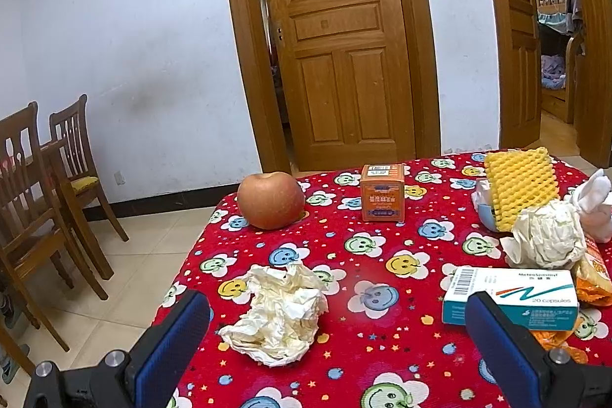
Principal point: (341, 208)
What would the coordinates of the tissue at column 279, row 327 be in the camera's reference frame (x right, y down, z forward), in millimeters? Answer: (-38, 76, 175)
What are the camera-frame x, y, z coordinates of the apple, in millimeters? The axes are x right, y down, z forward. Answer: (-74, -5, 320)
